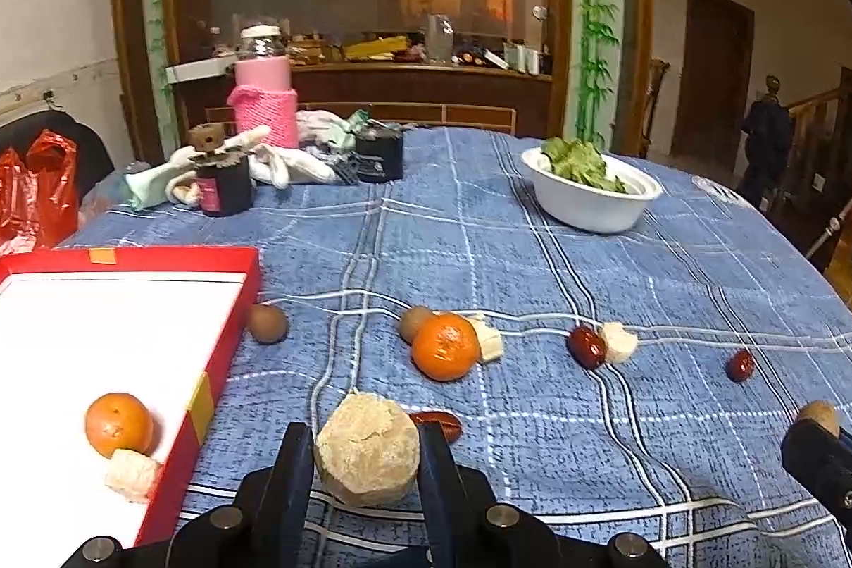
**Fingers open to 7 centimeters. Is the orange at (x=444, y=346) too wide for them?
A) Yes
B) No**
B

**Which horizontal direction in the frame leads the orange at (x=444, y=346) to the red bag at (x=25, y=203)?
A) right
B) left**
B

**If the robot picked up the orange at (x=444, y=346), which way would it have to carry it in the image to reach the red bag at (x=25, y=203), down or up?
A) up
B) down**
A

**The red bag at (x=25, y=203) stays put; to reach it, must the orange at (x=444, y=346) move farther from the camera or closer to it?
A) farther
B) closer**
A

